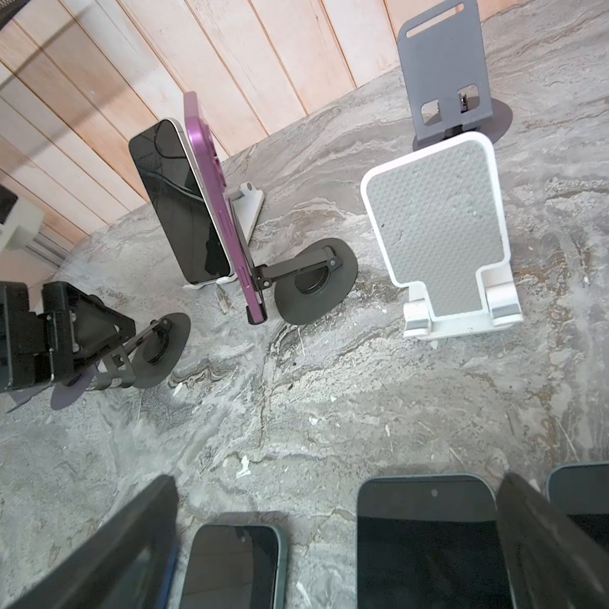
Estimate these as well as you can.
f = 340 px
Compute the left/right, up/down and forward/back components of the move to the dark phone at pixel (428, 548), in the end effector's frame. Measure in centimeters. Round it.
Move the gripper 5 cm to the right, 8 cm down and 3 cm forward.

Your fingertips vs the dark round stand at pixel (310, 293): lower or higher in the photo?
The fingertips are lower in the photo.

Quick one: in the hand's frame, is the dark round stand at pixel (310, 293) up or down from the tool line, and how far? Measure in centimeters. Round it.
Shift 4 cm down.

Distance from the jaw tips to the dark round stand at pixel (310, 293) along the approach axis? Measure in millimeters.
Estimated 206 mm.

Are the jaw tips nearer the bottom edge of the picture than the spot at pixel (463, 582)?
No.

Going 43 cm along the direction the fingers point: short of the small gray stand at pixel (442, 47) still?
no

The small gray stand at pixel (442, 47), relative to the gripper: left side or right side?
Right for the small gray stand at pixel (442, 47).

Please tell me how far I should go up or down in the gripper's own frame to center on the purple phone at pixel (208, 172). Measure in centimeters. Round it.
The gripper should go 6 cm up.

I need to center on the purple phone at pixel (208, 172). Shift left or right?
Left, I think.

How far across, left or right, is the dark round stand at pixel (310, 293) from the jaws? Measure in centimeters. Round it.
Close to 2 cm to the left.

